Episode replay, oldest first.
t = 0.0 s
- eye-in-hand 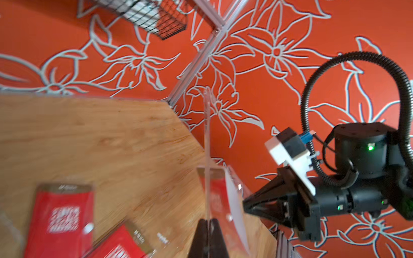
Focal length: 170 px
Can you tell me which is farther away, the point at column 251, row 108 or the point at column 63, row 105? The point at column 251, row 108
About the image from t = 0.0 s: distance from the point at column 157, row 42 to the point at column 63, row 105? 32.3 cm
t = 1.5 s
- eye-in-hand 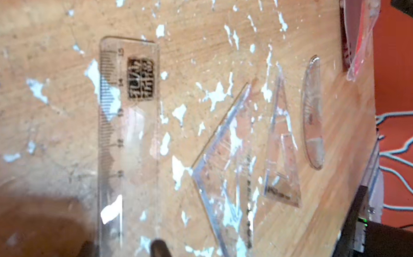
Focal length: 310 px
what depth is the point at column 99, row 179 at 10.0 cm
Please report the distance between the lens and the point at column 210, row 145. 15.9 cm
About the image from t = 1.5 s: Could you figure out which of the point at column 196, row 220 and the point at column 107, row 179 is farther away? The point at column 196, row 220
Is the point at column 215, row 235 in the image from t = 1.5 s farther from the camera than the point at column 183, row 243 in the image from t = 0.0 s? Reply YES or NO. NO
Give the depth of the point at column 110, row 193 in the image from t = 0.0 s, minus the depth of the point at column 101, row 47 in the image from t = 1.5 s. 25.6 cm
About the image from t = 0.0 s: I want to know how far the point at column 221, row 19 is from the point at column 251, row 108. 34.3 cm
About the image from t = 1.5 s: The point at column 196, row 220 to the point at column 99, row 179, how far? 6.5 cm
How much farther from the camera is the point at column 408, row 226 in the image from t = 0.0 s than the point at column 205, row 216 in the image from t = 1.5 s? 34.8 cm
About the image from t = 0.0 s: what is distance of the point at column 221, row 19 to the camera 65.8 cm
